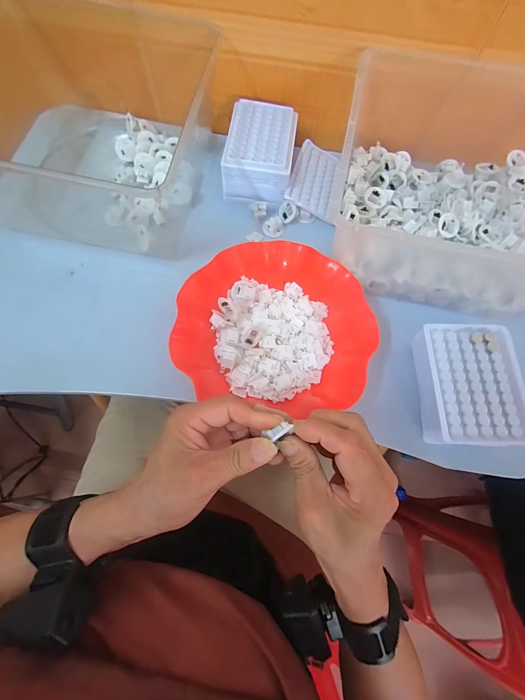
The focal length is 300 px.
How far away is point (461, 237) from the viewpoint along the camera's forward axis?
412 millimetres

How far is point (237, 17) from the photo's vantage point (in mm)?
379

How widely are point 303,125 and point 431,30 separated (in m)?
0.185

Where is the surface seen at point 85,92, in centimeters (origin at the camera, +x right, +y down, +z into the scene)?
(-29.5, -42.9, 49.4)

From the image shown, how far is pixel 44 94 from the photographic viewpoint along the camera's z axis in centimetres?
50.3

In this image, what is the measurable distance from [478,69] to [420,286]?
0.299 metres

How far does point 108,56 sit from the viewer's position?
0.447 m

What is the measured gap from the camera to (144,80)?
0.467m

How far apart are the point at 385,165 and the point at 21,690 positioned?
0.660m

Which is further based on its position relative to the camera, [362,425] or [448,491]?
[448,491]

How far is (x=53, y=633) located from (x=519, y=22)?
0.723 meters

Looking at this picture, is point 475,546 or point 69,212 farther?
point 475,546

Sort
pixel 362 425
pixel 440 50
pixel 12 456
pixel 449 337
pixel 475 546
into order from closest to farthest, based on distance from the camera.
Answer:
1. pixel 362 425
2. pixel 449 337
3. pixel 440 50
4. pixel 475 546
5. pixel 12 456

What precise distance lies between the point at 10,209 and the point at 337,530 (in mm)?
570

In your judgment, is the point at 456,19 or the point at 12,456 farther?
the point at 12,456

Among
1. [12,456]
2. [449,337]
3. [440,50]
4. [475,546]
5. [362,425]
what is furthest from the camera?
[12,456]

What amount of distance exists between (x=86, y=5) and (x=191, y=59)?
138 mm

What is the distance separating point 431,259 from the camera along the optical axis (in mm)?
379

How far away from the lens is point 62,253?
0.412m

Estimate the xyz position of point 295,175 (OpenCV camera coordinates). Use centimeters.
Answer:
(5.0, -26.2, 44.5)

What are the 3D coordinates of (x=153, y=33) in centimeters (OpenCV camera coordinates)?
(-15.1, -44.0, 41.2)

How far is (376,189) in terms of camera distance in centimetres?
42.4

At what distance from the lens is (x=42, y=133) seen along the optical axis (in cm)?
47.9
